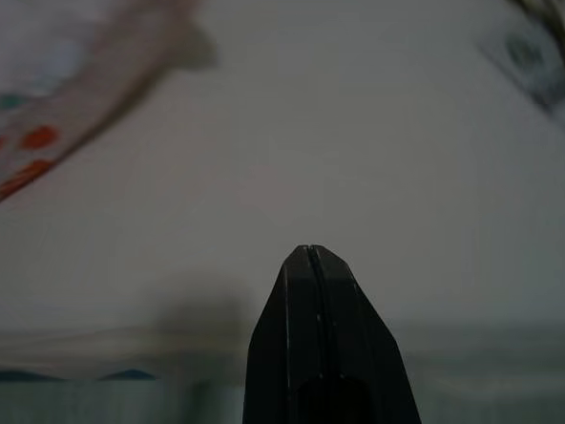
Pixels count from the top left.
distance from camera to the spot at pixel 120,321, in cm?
31.6 cm from the camera.
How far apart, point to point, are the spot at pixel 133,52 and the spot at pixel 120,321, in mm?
Around 220 mm.
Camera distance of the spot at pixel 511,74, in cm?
47.1 cm or so.
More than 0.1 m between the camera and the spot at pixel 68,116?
Yes
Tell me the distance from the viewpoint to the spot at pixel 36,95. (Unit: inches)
The depth is 11.0 in.
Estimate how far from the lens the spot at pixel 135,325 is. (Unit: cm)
It's 31.7 cm away.
